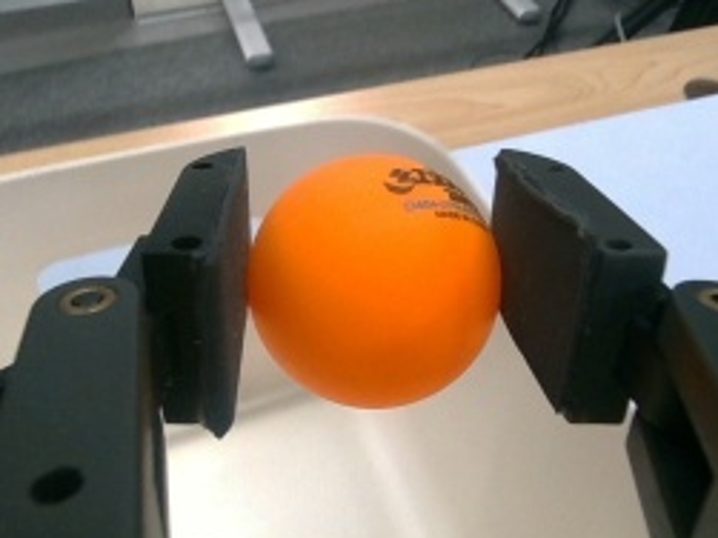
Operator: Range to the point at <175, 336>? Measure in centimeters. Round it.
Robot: Its depth is about 8 cm.
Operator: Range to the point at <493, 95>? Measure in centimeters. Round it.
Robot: Its depth is about 49 cm.
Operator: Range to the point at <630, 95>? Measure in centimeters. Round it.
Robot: Its depth is about 50 cm.
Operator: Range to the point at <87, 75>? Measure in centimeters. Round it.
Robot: Its depth is about 151 cm.
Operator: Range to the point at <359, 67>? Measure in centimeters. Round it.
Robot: Its depth is about 164 cm.
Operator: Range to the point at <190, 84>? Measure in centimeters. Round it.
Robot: Its depth is about 153 cm.
